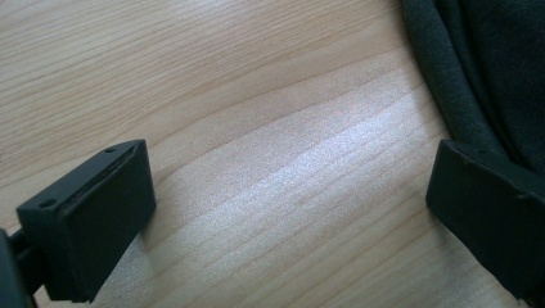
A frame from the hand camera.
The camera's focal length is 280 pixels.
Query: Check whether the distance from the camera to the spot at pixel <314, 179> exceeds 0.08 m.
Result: yes
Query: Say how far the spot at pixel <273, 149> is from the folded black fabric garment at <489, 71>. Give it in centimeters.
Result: Going straight from the spot at pixel <273, 149> to the folded black fabric garment at <489, 71> covers 8.9 cm.
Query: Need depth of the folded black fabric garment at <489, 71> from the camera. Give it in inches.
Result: The camera sees the folded black fabric garment at <489, 71> at a depth of 4.2 in.
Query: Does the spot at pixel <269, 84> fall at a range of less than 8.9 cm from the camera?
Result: no
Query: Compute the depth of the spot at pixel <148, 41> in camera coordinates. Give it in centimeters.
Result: Along the camera's viewing axis, the spot at pixel <148, 41> is 12.6 cm out.
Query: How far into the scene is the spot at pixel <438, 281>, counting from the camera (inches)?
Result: The depth of the spot at pixel <438, 281> is 3.5 in.
